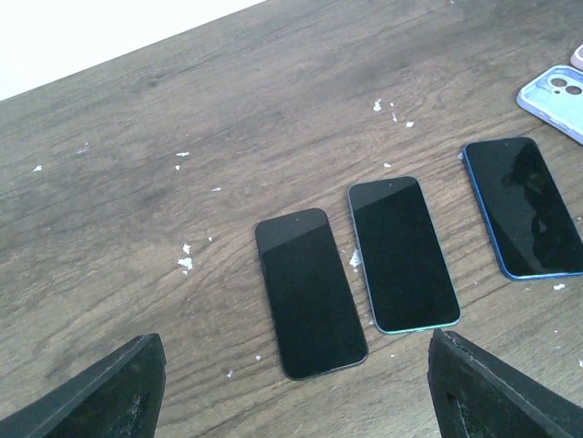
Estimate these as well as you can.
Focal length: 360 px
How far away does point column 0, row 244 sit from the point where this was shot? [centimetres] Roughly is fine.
39 centimetres
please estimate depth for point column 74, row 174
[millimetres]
427 millimetres
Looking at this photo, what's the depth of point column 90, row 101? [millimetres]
492 millimetres
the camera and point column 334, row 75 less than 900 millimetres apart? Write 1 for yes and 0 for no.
1
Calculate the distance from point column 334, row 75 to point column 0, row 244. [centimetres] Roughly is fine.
43 centimetres
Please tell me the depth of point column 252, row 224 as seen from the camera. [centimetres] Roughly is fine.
36 centimetres
